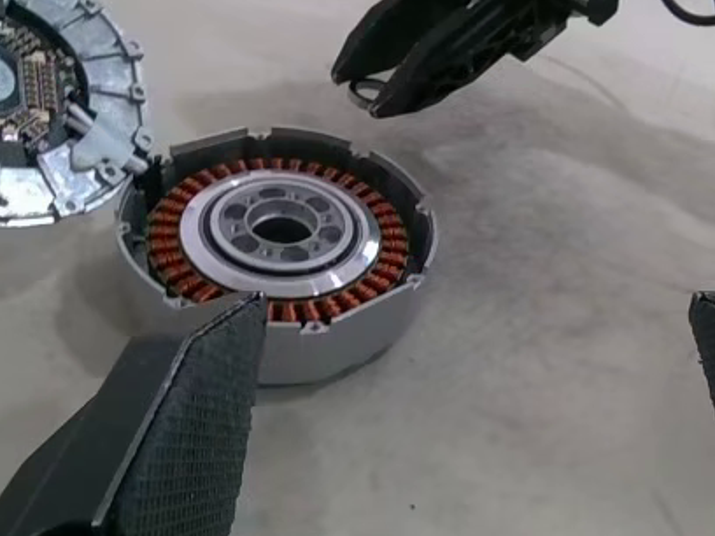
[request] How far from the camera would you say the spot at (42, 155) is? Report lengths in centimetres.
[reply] Approx. 18.2 cm.
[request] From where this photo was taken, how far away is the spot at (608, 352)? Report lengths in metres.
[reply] Approx. 0.203 m.
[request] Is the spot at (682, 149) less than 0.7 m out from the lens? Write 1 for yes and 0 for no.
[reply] 1
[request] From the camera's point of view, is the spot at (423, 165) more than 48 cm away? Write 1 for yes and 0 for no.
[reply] 0
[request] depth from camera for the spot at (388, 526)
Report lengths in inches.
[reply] Approx. 6.2 in.
